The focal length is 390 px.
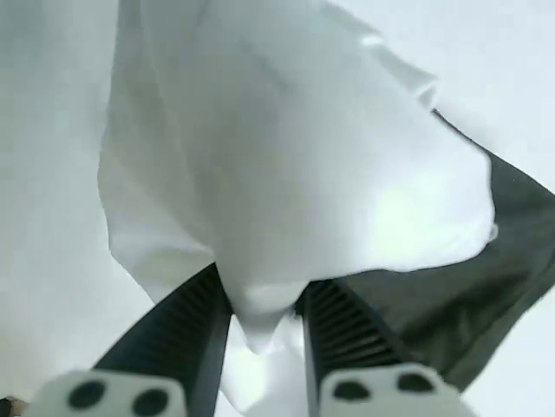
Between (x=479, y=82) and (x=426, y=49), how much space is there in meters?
0.053

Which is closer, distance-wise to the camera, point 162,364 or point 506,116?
point 162,364

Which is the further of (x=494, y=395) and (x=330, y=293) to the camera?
(x=494, y=395)

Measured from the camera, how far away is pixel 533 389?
14.38 inches

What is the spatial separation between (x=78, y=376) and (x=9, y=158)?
0.216 metres

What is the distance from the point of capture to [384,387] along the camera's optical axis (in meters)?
0.075

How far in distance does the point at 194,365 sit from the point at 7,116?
229 millimetres

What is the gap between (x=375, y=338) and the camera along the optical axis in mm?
92

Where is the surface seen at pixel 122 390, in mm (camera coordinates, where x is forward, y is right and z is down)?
(73, -31, 34)

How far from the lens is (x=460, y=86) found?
0.996 ft

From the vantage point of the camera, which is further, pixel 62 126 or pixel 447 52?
pixel 447 52

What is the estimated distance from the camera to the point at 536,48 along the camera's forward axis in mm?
317

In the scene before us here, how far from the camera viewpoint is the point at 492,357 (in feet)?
1.138

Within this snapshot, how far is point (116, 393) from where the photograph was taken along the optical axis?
72 mm

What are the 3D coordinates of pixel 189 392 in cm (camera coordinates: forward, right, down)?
(7.7, -1.9, 3.6)

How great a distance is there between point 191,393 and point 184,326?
0.069ft

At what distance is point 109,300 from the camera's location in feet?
0.857
